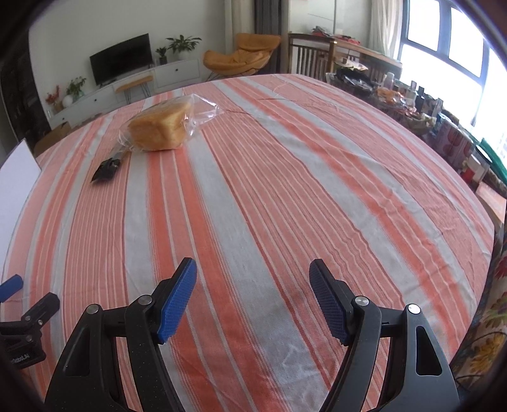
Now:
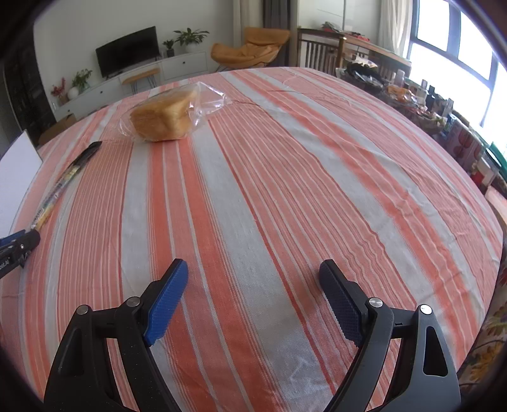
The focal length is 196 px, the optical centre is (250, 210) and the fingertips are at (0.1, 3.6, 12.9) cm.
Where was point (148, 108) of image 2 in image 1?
[145, 120]
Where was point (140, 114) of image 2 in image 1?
[138, 126]
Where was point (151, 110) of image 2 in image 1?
[148, 121]
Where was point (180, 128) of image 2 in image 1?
[176, 138]
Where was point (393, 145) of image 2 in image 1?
[379, 147]
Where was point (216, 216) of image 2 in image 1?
[212, 221]
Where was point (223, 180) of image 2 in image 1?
[218, 188]
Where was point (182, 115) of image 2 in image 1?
[177, 126]
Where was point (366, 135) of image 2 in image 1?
[352, 139]
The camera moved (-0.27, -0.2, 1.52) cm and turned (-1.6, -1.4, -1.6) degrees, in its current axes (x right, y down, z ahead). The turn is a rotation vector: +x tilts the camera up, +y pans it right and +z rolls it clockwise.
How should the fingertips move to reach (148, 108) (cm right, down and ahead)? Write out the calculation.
Same point in image 1: (145, 120)
Lens distortion: too large to triangulate
Depth by eye ≈ 18.0 cm
Right of the camera ≈ -11.8 cm
Down from the camera ≈ -11.6 cm
From the fingertips = (right, down, depth) - fingertips = (-11.8, -11.6, 18.0) - (0.1, 3.6, 12.9) = (-11.9, -15.2, 5.1) cm
Between the fingers? no
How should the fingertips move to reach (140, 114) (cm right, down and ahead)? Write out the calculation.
Same point in image 1: (138, 126)
Lens distortion: too large to triangulate
Depth by eye ≈ 18.3 cm
Right of the camera ≈ -12.9 cm
Down from the camera ≈ -11.2 cm
From the fingertips = (right, down, depth) - fingertips = (-12.9, -11.2, 18.3) - (0.1, 3.6, 12.9) = (-13.0, -14.8, 5.4) cm
Between the fingers? no
